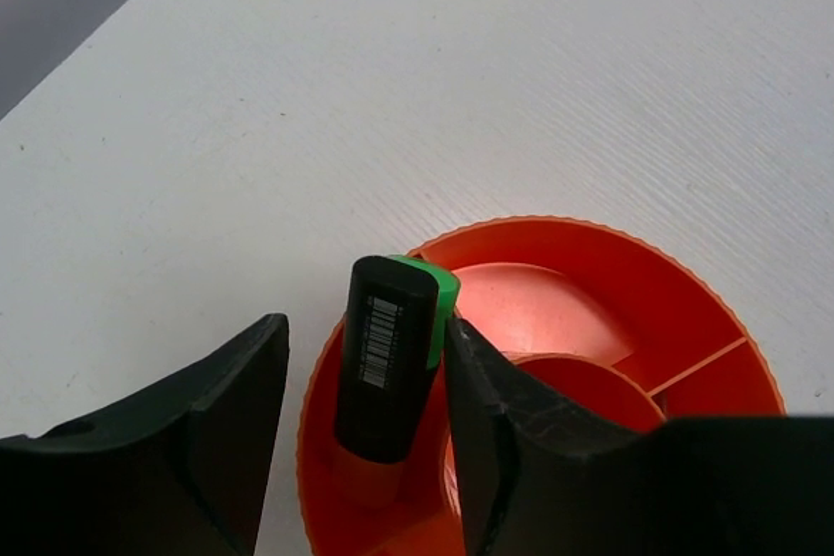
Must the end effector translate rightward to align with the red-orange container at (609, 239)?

yep

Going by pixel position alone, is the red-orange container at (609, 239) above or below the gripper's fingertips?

In the 2D image, the red-orange container at (609, 239) is above the gripper's fingertips.

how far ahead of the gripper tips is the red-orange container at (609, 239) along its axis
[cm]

Looks like 4.0 cm.

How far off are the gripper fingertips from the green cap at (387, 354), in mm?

Something like 13 mm.

